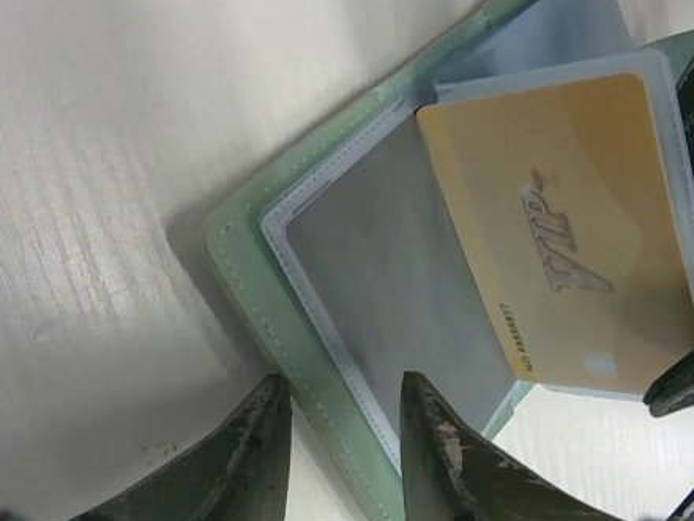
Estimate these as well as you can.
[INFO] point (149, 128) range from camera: 13.1 cm
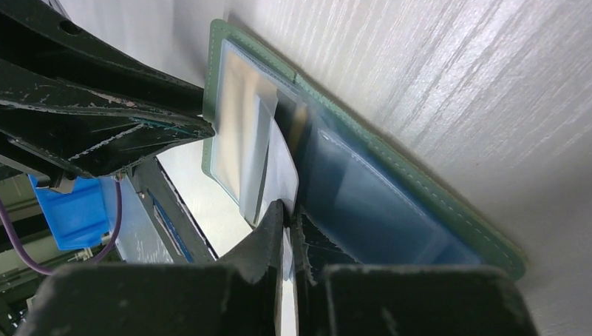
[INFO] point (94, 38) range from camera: 16.1 cm
